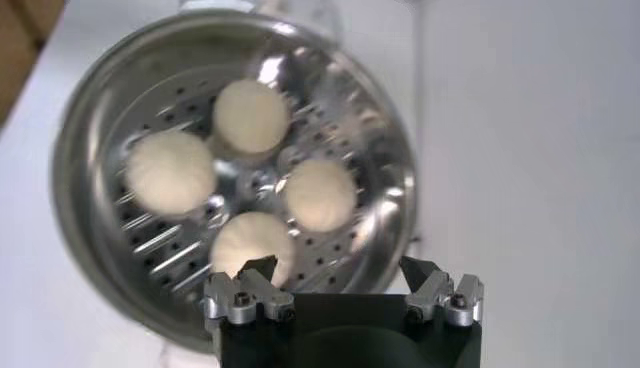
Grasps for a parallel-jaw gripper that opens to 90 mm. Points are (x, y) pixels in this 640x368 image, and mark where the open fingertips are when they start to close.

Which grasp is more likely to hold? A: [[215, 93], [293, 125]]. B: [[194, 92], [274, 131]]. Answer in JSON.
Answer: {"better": "A", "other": "finger_hits_object"}

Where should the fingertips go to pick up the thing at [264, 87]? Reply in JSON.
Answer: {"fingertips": [[206, 109], [292, 133]]}

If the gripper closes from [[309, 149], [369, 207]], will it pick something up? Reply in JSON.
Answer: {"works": false, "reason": "slips"}

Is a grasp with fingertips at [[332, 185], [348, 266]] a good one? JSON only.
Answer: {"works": false, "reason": "finger_hits_object"}

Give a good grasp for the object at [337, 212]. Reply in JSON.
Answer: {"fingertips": [[288, 165], [345, 230]]}

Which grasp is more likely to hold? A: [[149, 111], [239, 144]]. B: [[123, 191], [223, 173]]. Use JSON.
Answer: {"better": "B", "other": "misses"}

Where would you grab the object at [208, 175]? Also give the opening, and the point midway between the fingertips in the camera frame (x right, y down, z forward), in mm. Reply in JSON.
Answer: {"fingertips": [[119, 188], [224, 164]], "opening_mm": 90, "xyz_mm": [-136, -9, 297]}

